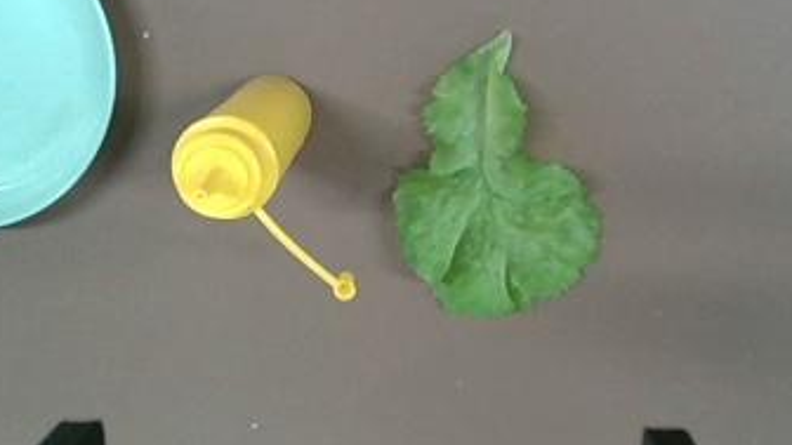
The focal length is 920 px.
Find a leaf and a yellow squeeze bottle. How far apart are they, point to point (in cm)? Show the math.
Leaf: pixel (496, 224), depth ≈ 54.1 cm
Yellow squeeze bottle: pixel (229, 161), depth ≈ 39.2 cm
Offset across the image ≈ 13.1 cm
Depth offset = 54.1 - 39.2 = 14.9 cm
Straight-line distance = √(offset across the image² + depth offset²) = √(13.1² + 14.9²) = 19.8 cm
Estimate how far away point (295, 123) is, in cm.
48.6
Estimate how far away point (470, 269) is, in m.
0.55
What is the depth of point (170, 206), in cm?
55.5
